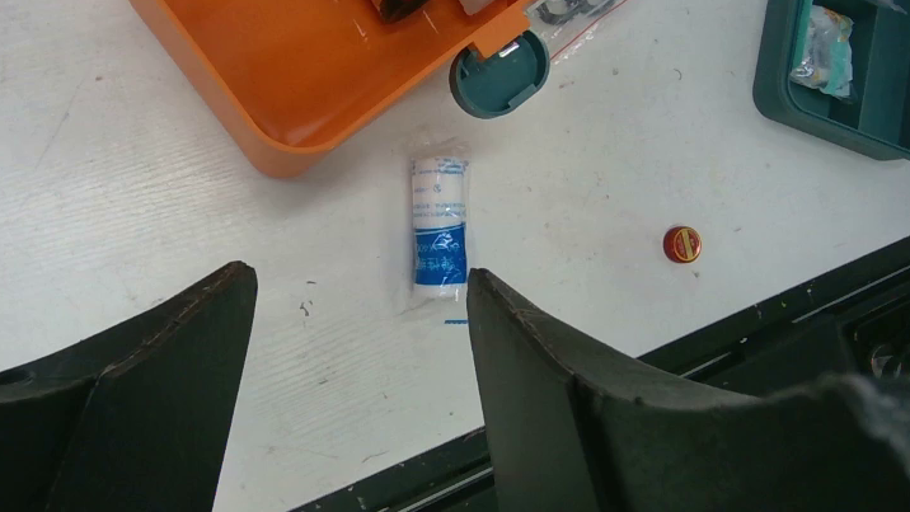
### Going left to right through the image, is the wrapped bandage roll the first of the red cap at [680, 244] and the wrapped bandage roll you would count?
Yes

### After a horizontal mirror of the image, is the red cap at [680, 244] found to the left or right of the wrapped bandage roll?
Left

